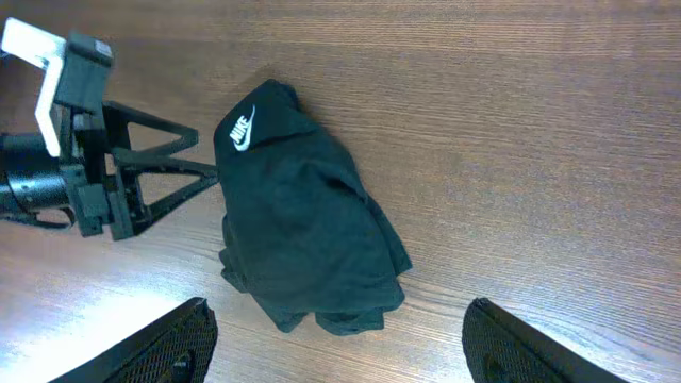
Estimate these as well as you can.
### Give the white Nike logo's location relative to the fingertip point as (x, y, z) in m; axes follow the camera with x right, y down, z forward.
(-0.101, -0.093, 0.263)

